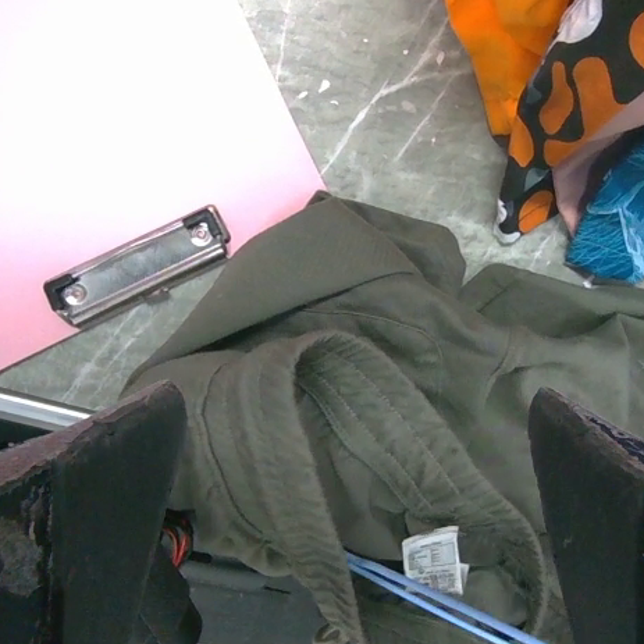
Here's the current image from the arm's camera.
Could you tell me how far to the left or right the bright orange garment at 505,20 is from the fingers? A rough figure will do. right by 0.06 meters
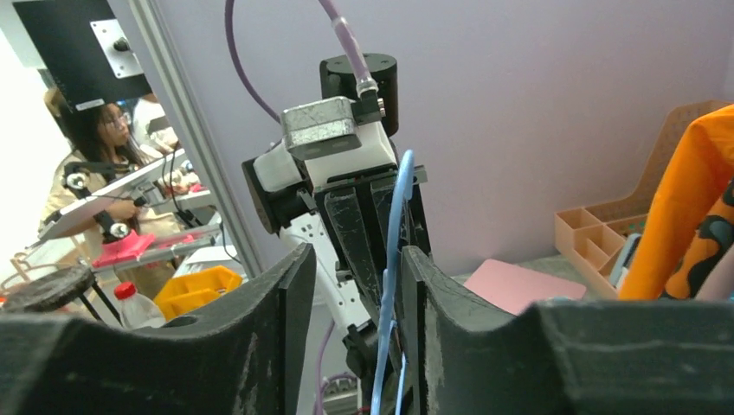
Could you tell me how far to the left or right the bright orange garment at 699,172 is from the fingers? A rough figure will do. right by 0.34 meters
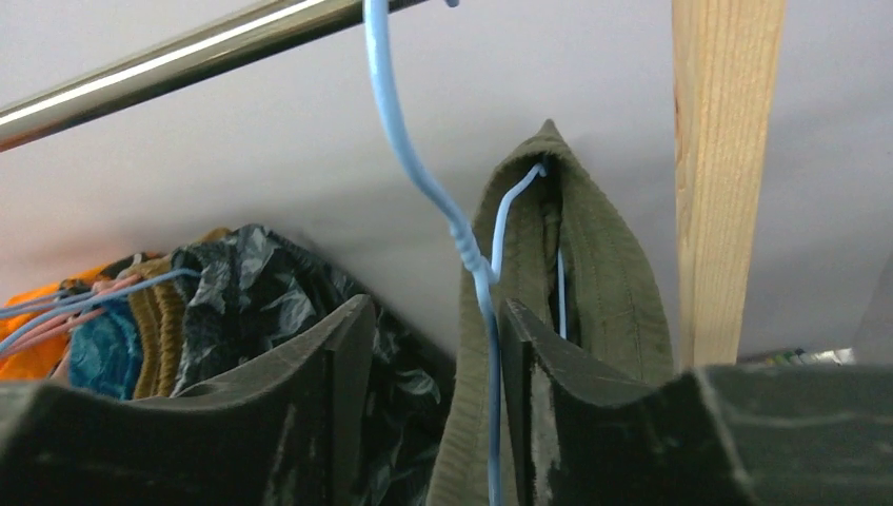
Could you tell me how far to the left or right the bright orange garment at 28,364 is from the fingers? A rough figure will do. left by 0.34 meters
